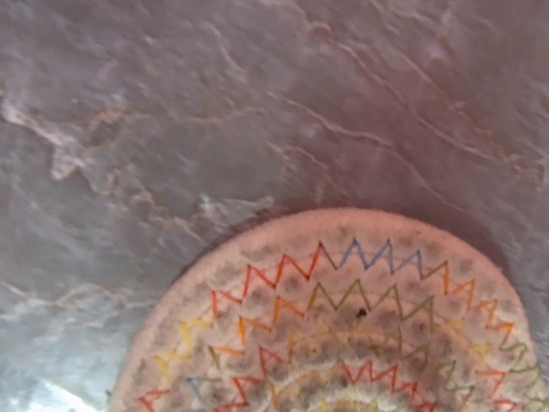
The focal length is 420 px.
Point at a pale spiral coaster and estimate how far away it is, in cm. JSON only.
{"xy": [329, 336], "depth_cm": 9.3}
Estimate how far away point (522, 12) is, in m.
0.098
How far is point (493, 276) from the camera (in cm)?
9.8
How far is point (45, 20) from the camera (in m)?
0.087
